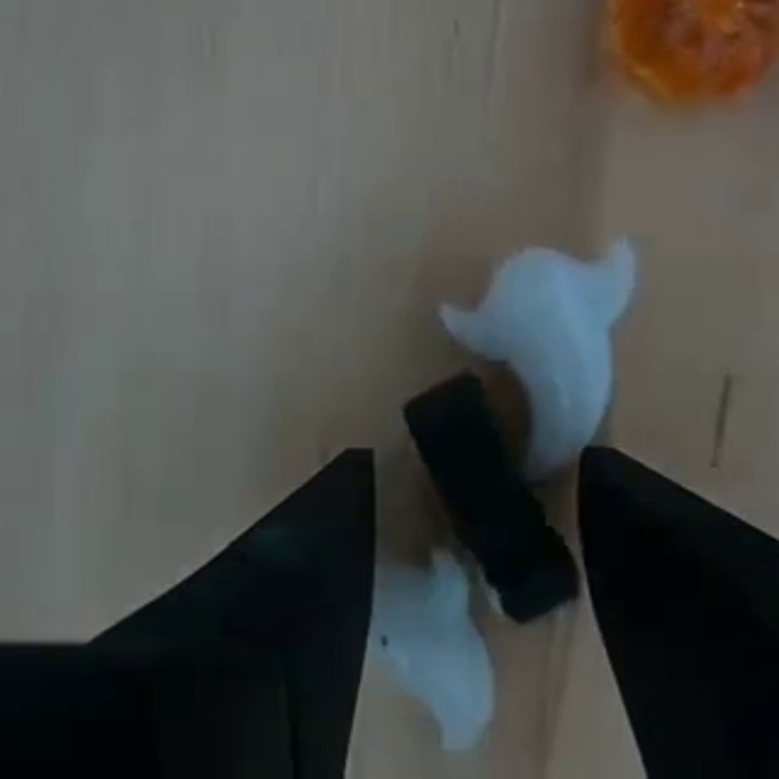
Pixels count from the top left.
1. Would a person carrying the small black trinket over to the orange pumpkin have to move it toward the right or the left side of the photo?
Right.
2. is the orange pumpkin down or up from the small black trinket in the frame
Up.
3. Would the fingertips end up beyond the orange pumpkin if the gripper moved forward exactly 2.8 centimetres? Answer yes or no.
Yes.
